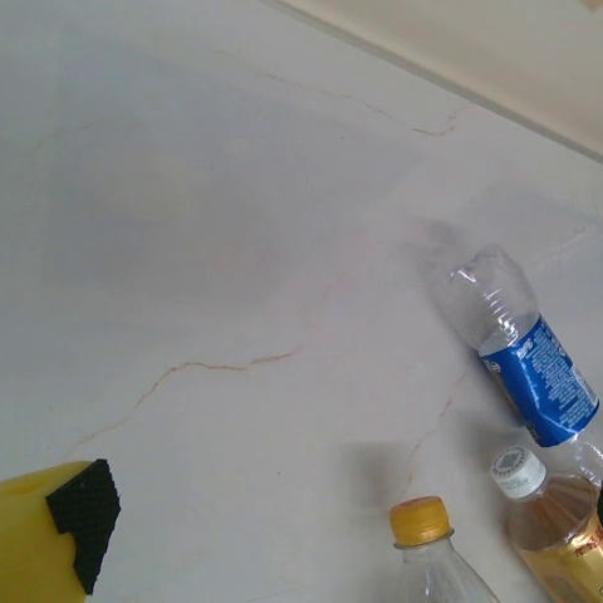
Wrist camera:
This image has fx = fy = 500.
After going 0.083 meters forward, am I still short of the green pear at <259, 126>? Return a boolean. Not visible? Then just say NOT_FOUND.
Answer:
NOT_FOUND
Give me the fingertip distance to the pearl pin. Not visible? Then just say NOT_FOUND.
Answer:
NOT_FOUND
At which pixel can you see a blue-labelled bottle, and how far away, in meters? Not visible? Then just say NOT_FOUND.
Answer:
<534, 378>, 0.326 meters
